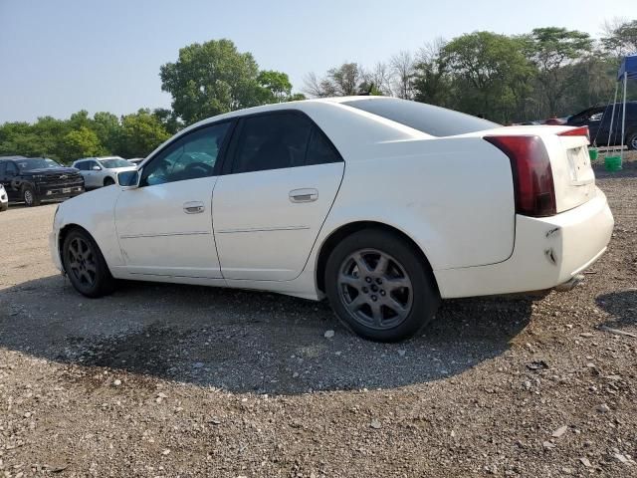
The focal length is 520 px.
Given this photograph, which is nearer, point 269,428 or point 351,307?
point 269,428

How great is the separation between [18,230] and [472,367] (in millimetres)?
10990

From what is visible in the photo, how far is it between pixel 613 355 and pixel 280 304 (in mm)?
2411

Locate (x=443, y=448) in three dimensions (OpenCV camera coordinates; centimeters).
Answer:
(55, 92, 229)

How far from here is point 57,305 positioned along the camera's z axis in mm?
4887

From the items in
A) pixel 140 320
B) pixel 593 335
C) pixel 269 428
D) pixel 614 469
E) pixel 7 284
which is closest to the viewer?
pixel 614 469

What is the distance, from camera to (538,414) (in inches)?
96.5

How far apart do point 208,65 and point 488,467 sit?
80054mm

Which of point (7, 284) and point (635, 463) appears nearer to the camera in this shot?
point (635, 463)

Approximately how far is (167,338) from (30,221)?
11013 millimetres

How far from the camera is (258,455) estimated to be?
2.36 m

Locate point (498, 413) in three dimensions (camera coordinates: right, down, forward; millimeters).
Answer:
(858, 834, 2498)

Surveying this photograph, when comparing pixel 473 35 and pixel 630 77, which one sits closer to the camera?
pixel 630 77

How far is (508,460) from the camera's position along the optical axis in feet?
7.09

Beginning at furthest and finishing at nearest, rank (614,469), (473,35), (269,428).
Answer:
(473,35) → (269,428) → (614,469)

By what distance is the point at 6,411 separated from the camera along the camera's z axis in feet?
9.68

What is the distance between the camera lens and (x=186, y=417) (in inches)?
107

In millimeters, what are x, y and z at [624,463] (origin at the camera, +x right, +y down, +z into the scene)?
(1214, 890, 2074)

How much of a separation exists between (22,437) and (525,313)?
10.3ft

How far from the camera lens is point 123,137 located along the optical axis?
72125 millimetres

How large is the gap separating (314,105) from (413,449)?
2.33m

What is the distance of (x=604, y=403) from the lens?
2.48 m

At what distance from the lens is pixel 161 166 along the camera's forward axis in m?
4.39
